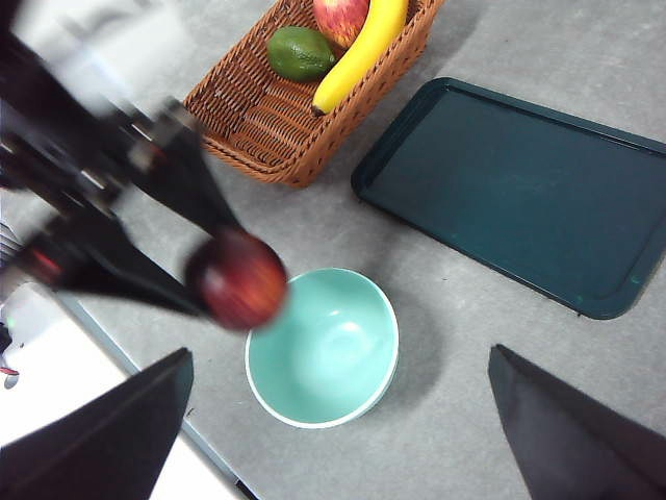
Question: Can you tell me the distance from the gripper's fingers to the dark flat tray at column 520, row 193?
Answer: Roughly 333mm

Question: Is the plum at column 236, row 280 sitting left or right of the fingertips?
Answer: Left

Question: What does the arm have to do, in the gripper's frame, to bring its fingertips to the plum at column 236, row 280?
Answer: Left: 52mm, down: 25mm, forward: 104mm

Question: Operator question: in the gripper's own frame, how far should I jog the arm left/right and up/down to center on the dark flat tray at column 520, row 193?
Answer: Right: 155mm, down: 31mm

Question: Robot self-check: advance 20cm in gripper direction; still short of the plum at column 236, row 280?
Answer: No

